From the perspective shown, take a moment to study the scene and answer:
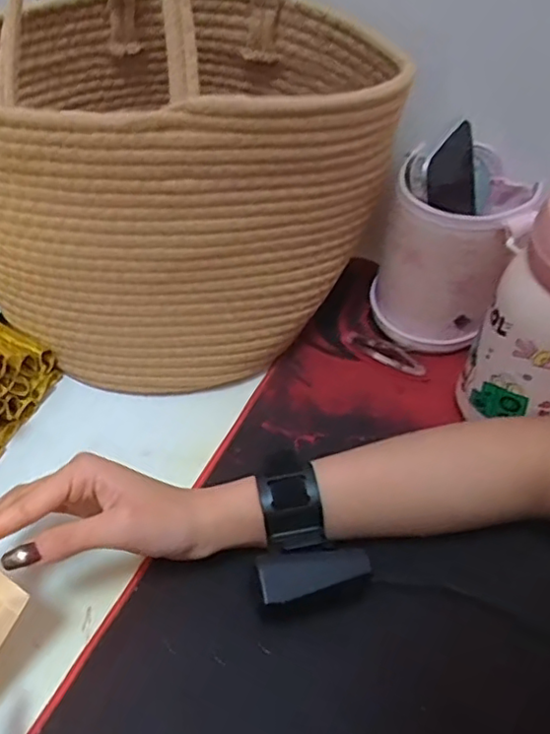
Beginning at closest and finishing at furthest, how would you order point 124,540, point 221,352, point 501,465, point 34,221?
point 124,540 → point 501,465 → point 34,221 → point 221,352

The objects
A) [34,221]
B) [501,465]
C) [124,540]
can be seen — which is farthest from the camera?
[34,221]

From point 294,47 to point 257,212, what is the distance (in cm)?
14.6

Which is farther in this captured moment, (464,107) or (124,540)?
(464,107)

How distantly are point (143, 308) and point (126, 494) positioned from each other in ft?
0.494

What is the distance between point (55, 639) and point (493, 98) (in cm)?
42.7

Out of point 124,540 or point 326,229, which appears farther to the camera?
point 326,229

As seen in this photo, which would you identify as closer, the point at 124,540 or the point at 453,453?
the point at 124,540

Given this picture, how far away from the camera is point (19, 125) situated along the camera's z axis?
0.383 meters

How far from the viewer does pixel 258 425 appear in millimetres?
485

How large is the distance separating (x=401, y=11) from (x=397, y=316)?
206 mm

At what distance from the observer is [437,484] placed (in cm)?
39.3

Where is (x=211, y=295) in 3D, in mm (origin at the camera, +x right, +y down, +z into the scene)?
(-45, -48, 457)

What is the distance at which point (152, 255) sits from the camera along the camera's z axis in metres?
0.433

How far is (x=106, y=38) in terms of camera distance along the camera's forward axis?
1.672 feet

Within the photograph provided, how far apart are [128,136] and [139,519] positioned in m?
0.215

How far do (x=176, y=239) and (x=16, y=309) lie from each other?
147 mm

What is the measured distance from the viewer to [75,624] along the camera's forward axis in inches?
15.02

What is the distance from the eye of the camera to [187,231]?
16.64 inches

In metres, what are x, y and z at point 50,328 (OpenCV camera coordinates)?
(-0.166, -0.028, 0.476)

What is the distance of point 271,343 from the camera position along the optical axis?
494 mm

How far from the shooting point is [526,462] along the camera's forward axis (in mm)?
382

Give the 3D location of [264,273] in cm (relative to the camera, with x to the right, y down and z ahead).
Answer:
(-0.8, -6.3, 45.8)
